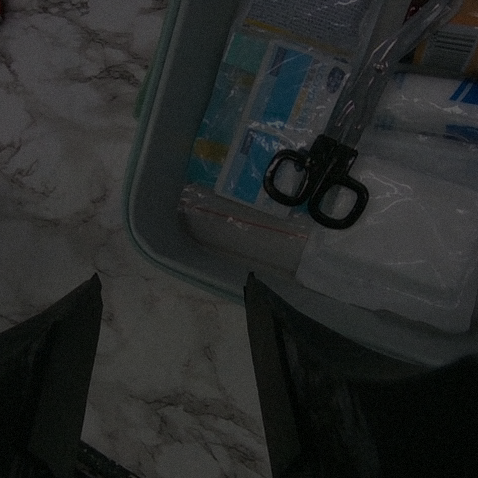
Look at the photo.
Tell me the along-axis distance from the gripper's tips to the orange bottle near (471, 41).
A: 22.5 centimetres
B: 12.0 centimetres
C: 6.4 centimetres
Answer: B
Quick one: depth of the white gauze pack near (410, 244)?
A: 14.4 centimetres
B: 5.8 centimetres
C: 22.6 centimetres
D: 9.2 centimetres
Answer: C
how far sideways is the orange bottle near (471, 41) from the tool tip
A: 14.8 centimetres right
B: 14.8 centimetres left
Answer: A
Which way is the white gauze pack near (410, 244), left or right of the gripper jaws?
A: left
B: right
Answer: B
